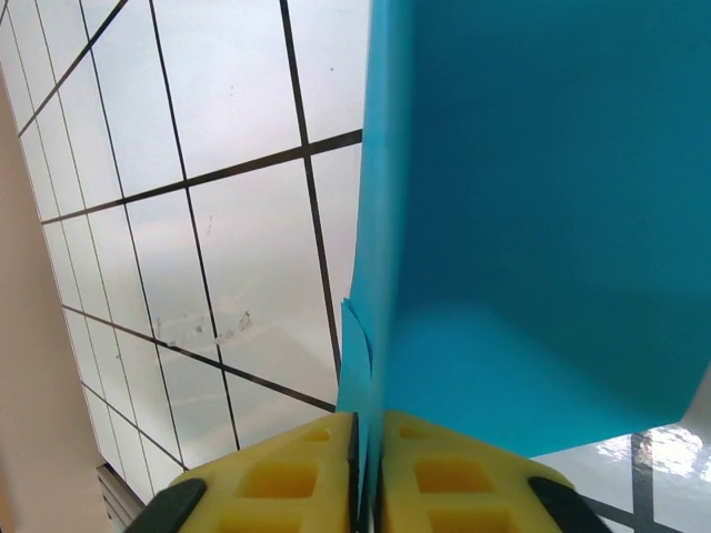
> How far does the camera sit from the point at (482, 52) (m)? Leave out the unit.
0.097
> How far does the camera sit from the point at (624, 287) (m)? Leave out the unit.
0.088
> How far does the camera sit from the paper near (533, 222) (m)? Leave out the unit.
0.097
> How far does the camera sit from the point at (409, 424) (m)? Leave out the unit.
0.080
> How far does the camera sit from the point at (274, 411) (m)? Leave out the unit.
0.211
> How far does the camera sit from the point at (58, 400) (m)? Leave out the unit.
0.567
